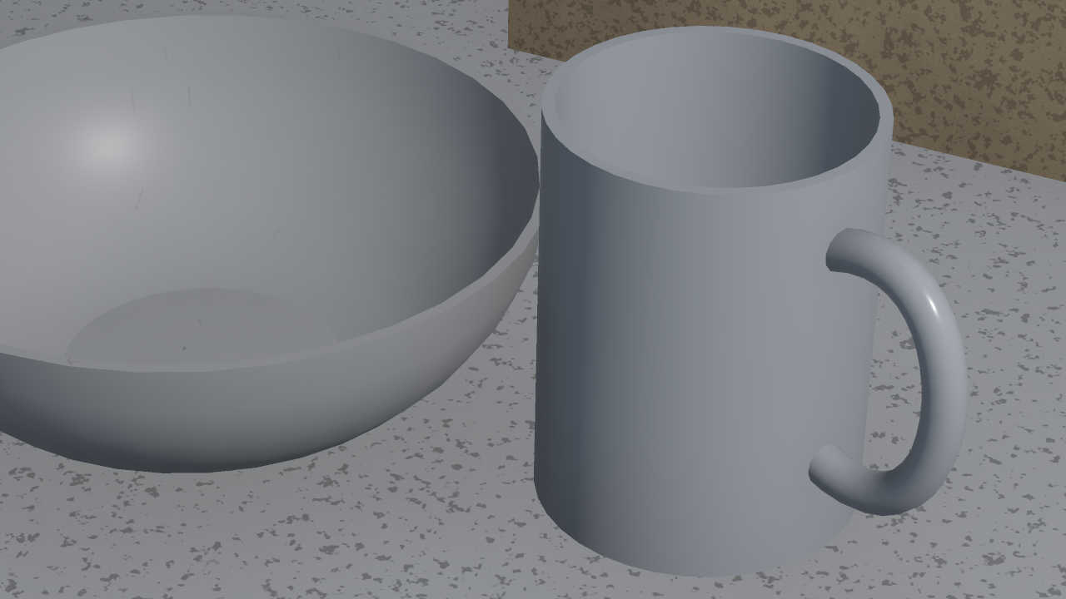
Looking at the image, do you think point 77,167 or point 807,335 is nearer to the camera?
point 807,335

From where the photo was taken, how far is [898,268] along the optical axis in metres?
0.640

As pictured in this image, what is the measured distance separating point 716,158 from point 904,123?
0.512 feet

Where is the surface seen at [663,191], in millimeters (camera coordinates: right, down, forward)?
(27, -23, 638)

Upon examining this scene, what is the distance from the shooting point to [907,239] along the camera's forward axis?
817 mm

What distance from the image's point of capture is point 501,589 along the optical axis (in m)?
0.684

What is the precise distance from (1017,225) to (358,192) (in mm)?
181

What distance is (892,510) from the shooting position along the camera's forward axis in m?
0.667

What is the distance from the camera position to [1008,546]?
70.1 cm

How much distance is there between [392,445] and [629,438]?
80 millimetres

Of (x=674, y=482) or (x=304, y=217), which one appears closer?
(x=674, y=482)

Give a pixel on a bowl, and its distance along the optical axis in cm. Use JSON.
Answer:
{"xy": [246, 234], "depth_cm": 79.4}

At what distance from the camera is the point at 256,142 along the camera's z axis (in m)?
0.800

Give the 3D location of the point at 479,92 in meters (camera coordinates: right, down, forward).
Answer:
(-0.014, -0.052, 0.766)

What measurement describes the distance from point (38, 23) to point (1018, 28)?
0.295 m

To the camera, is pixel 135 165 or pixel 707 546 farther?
pixel 135 165

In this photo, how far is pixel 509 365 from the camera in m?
0.761

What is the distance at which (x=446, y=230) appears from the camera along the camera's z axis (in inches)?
30.35
